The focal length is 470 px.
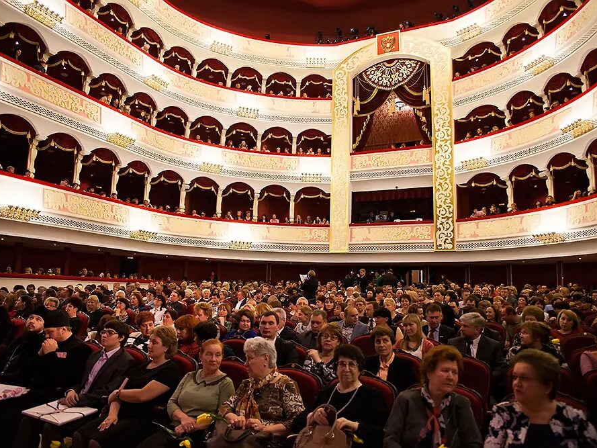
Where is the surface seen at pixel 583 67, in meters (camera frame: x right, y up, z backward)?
(8.59, 4.72, -13.95)

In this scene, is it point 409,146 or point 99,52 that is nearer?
point 99,52

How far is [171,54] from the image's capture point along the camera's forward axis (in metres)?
19.1

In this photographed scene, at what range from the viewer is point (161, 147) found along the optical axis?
1691cm

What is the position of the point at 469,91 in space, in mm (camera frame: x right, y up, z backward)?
(6384, 4955, -17304)

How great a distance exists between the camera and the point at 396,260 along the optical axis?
56.5 ft

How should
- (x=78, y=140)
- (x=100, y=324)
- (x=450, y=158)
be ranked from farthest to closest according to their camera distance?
(x=450, y=158) > (x=78, y=140) > (x=100, y=324)

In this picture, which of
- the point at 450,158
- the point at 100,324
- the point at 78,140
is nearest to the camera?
the point at 100,324

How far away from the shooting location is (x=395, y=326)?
545 cm

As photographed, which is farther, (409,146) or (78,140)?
(409,146)

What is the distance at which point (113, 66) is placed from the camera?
1556 cm

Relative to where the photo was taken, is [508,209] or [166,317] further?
[508,209]

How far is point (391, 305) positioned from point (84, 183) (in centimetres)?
1401

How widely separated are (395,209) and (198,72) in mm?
10456

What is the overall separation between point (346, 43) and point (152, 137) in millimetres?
9525

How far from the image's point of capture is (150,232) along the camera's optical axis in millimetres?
15397

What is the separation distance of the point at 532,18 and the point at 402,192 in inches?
297

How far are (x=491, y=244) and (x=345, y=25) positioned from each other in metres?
13.0

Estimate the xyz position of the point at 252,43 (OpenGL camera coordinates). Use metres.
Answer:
(-2.00, 7.91, -20.47)

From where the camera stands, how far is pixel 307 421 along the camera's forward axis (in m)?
2.66

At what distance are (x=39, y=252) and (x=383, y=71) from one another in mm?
14282

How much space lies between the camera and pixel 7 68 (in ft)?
38.2

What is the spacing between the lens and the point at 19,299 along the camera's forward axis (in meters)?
7.19
